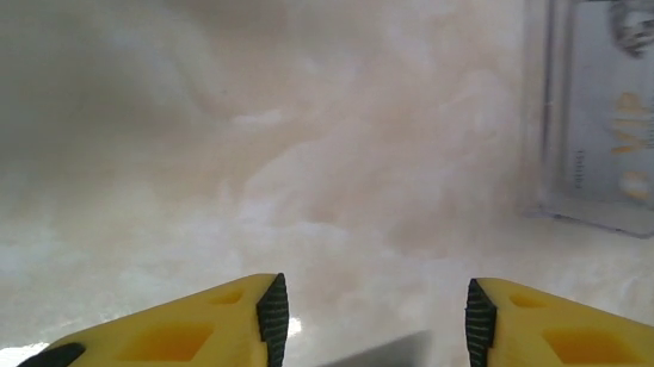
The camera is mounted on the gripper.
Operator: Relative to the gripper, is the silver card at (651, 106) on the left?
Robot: no
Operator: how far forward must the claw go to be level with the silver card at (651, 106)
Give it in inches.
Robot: 4.0 in
